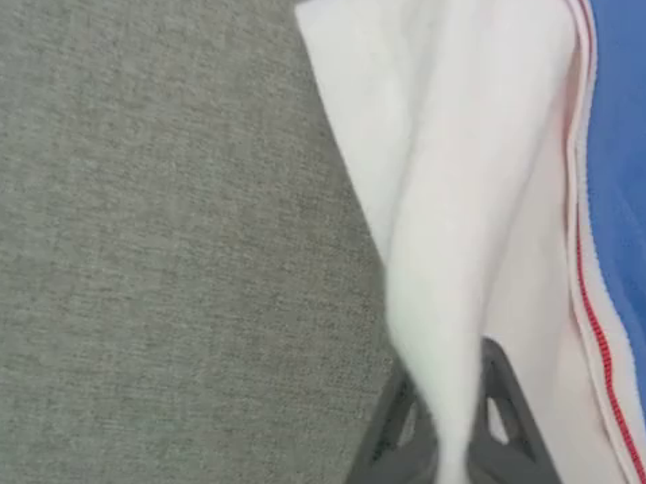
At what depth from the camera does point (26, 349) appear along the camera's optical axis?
15.4cm

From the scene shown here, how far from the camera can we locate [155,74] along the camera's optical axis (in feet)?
0.537

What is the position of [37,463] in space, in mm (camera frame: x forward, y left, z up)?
(153, 58, -46)

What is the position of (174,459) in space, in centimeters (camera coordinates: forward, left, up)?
(16.0, 3.3, -4.9)

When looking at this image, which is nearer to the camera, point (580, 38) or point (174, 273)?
point (580, 38)

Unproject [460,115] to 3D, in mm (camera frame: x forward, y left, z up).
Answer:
(122, -25, 23)

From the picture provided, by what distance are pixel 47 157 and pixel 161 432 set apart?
0.210 ft

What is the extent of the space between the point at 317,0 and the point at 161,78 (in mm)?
40

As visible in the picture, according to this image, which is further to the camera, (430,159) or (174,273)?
(174,273)

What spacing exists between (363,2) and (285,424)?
10.1 centimetres

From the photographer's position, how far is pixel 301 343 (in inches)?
6.67

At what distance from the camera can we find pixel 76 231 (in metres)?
0.157

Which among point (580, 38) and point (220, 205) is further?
point (220, 205)

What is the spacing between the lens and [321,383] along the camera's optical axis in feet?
0.559

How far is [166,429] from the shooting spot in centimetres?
16.0

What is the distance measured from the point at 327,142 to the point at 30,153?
6.4cm

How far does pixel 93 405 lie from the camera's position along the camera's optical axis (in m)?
0.156

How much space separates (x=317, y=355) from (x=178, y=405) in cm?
3.3

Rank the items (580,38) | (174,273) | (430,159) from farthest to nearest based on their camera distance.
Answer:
1. (174,273)
2. (580,38)
3. (430,159)

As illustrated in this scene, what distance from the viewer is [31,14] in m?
0.158

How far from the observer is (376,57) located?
0.492 feet

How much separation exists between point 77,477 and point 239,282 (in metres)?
0.053

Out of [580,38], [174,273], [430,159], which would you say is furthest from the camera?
[174,273]
